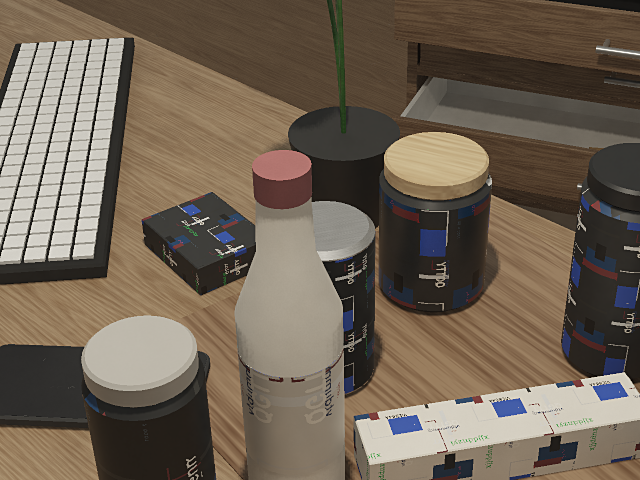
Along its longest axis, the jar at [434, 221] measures 13.2 cm.
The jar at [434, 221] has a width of 7.9 cm.
